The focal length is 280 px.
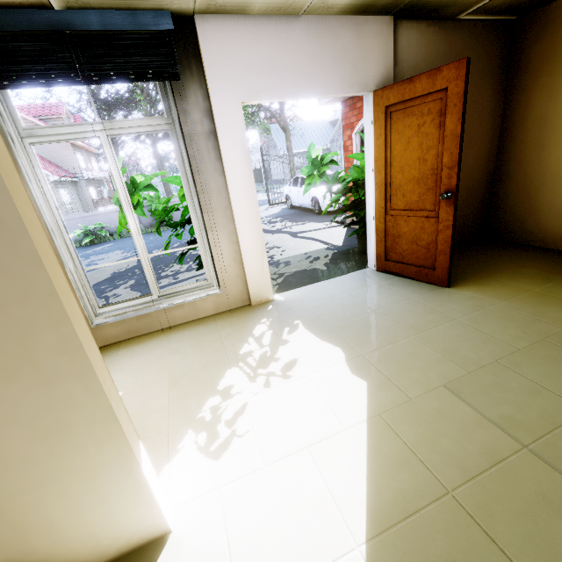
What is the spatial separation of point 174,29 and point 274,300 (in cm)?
272

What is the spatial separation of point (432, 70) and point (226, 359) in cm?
320

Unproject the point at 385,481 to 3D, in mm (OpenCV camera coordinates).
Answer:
(511, 977, 1368)

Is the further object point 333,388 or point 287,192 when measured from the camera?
point 287,192

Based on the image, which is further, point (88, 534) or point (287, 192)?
point (287, 192)

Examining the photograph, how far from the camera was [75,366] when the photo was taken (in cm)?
93

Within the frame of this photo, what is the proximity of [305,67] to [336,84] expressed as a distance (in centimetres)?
38

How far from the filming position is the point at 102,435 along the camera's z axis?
40.7 inches

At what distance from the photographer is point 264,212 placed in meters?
13.1

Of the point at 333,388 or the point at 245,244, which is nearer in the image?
the point at 333,388

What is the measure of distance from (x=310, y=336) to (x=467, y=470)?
145 centimetres

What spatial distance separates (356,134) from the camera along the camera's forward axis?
22.2ft

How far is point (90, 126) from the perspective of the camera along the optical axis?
7.90 ft

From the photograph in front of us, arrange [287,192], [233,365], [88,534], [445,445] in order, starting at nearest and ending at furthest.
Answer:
[88,534] → [445,445] → [233,365] → [287,192]

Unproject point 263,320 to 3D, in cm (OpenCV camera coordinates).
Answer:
(-18, 43, 300)

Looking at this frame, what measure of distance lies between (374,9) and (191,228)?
3168mm

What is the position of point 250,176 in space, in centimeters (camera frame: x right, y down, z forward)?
(-32, -108, 292)

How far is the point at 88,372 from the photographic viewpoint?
0.95m

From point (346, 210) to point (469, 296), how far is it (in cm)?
215

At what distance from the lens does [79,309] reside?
961 millimetres

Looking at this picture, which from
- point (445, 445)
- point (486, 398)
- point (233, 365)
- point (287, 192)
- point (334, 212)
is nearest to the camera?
point (445, 445)

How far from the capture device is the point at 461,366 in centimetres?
200

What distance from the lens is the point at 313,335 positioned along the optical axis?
261 centimetres
